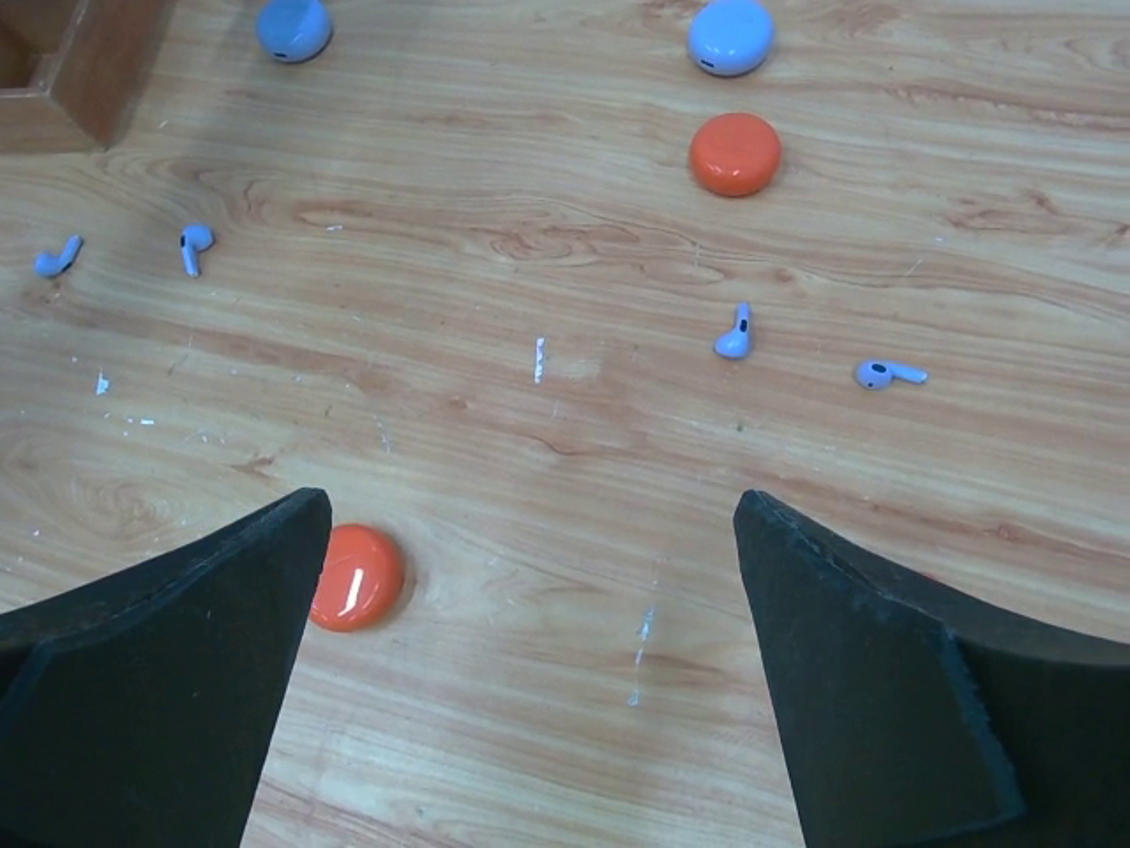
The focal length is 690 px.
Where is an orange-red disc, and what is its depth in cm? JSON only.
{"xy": [362, 573], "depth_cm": 31.0}
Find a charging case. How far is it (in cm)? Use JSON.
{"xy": [731, 30], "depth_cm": 40.1}
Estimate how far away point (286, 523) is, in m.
0.128
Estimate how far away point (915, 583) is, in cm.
9.5
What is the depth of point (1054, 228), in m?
0.352
